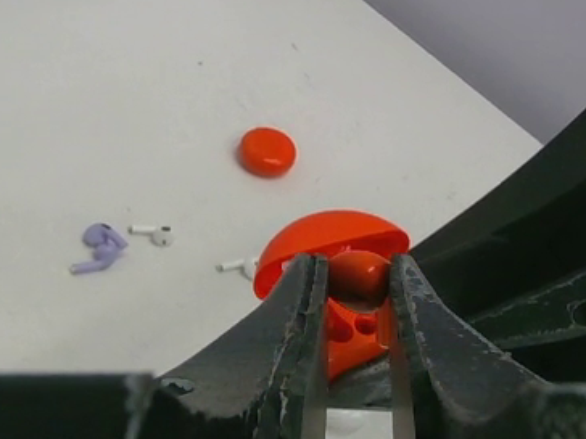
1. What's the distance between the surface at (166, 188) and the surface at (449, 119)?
331 millimeters
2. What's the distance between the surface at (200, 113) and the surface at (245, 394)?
518 millimeters
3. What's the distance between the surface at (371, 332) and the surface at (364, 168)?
419 millimeters
